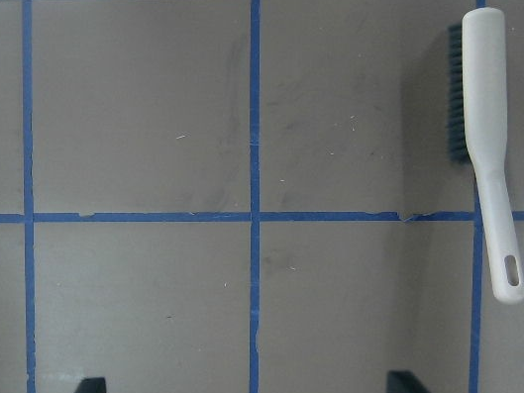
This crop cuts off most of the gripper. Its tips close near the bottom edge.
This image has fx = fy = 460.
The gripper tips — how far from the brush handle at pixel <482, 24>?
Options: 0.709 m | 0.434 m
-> 0.434 m
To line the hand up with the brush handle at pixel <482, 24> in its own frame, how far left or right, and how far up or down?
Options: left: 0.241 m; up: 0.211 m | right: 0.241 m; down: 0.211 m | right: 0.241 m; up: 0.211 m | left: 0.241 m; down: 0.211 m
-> right: 0.241 m; up: 0.211 m
